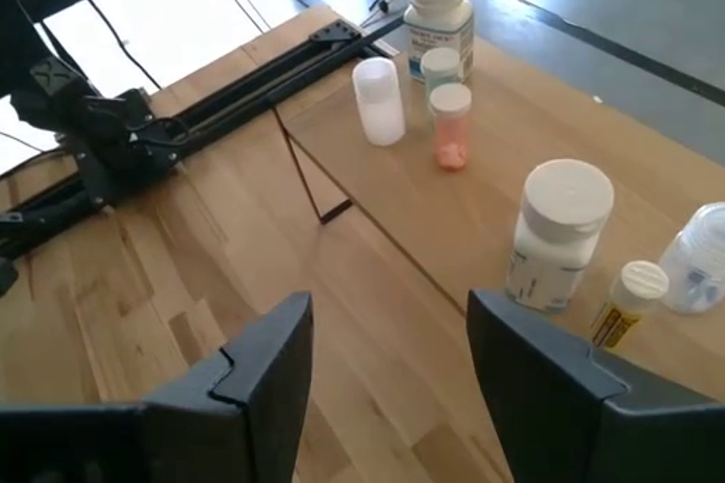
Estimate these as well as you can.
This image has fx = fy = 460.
> If the picture were mirrored top-to-bottom, would the medicine bottle seen at [449, 97] then sit nearer the top edge than the white bottle seen at [439, 10]?
(A) no (B) yes
(B) yes
> Treated as a south-up map, would the medicine bottle seen at [449, 97] lie to the south of the white bottle seen at [439, 10]?
(A) yes (B) no
(B) no
